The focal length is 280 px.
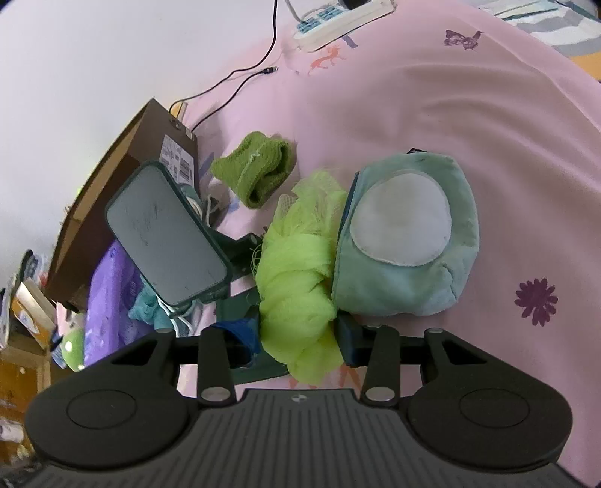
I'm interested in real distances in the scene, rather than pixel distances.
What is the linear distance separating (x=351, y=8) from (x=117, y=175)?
38.7 centimetres

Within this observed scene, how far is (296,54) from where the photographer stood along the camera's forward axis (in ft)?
1.235

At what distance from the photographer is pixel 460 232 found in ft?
0.357

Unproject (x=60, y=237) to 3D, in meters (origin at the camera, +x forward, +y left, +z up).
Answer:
(0.392, 0.463, 0.012)

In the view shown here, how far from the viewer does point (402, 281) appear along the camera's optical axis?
0.362 feet

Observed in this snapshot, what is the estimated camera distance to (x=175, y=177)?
0.294 m

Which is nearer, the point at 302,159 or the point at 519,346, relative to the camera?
the point at 519,346

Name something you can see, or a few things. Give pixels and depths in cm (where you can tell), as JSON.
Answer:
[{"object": "stand", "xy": [169, 233], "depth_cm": 14.7}, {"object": "power strip", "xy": [338, 18], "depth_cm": 30.9}, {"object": "lime green mesh puff", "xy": [296, 277]}]

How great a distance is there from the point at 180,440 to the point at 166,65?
27.58 inches

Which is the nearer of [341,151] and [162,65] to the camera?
[341,151]

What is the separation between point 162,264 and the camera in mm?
158

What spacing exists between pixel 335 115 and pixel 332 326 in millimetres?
207

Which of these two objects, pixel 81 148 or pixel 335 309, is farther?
pixel 81 148

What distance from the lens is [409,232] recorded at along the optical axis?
0.369 ft

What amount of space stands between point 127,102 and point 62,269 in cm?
48.2

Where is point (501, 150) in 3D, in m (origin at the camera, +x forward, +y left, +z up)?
(0.145, -0.135, 0.063)

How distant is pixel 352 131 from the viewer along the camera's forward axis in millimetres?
228

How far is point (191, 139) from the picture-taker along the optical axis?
1.318 feet
